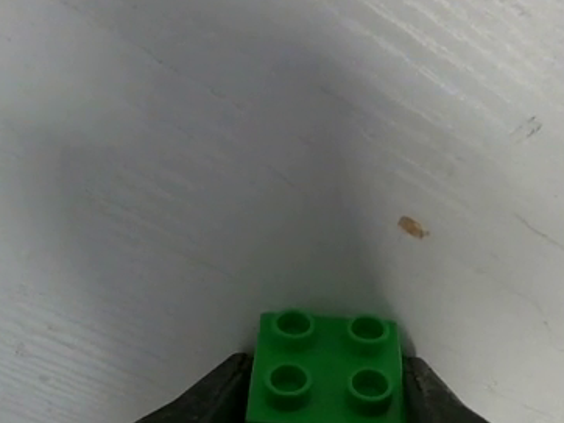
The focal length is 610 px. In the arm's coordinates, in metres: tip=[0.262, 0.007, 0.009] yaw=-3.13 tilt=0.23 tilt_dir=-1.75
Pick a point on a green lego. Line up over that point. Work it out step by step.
Green lego: pixel (326, 412)
Going straight down, the gripper lands at: (326, 369)
Offset right in the picture: about 0.000 m
Offset up in the picture: about 0.012 m, ignoring height (the point only appears below the landing spot because of the viewpoint)
Picture right, in the arm's axes = (cos(yaw), sin(yaw)) = (cos(-3.13), sin(-3.13)) = (-1.000, -0.012)
Picture up, in the arm's axes = (-sin(yaw), cos(yaw)) = (0.012, -1.000)
Move = offset right * picture right + offset up * picture up = 0.000 * (-1.000, -0.012) + 0.012 * (0.012, -1.000) = (0.000, -0.012) m
New position = tip + move = (0.262, 0.007) + (0.000, -0.012) = (0.262, -0.005) m
Distance to move = sqrt(0.000^2 + (-0.012)^2) = 0.012 m
Lined up already (within 0.02 m)? 0.012 < 0.02, so yes
